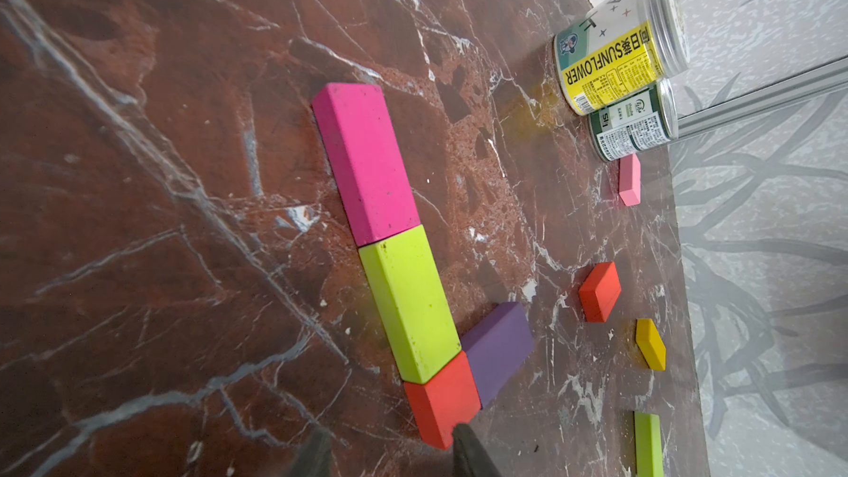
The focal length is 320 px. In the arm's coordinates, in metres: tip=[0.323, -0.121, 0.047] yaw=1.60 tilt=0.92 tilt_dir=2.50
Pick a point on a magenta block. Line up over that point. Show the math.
Magenta block: pixel (367, 160)
Going straight down, the gripper lands at: (333, 417)
Offset right in the picture ≈ 0.003 m
Offset up in the picture ≈ 0.095 m
Picture right, in the arm's axes = (cos(yaw), sin(yaw)) = (cos(1.60), sin(1.60)) = (-0.029, 1.000)
Picture up, in the arm's axes = (-sin(yaw), cos(yaw)) = (-1.000, -0.029)
Move = offset right * picture right + offset up * picture up = 0.003 * (-0.029, 1.000) + 0.095 * (-1.000, -0.029) = (-0.095, 0.000) m
Target = tip + move = (0.323, -0.121) + (-0.095, 0.000) = (0.228, -0.121) m
Length of the move = sqrt((-0.095)^2 + 0.000^2) = 0.095 m
Lined up before the move (within 0.02 m)? 0.095 >= 0.02, so no
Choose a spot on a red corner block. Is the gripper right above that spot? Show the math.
Red corner block: pixel (441, 396)
Going straight down, the gripper lands at: (333, 417)
Offset right in the picture ≈ 0.046 m
Offset up in the picture ≈ 0.005 m
Picture right, in the arm's axes = (cos(yaw), sin(yaw)) = (cos(1.60), sin(1.60)) = (-0.029, 1.000)
Picture up, in the arm's axes = (-sin(yaw), cos(yaw)) = (-1.000, -0.029)
Move = offset right * picture right + offset up * picture up = 0.046 * (-0.029, 1.000) + 0.005 * (-1.000, -0.029) = (-0.006, 0.046) m
Target = tip + move = (0.323, -0.121) + (-0.006, 0.046) = (0.317, -0.075) m
Length of the move = sqrt((-0.006)^2 + 0.046^2) = 0.046 m
Lined up (within 0.02 m)? 0.046 >= 0.02, so no
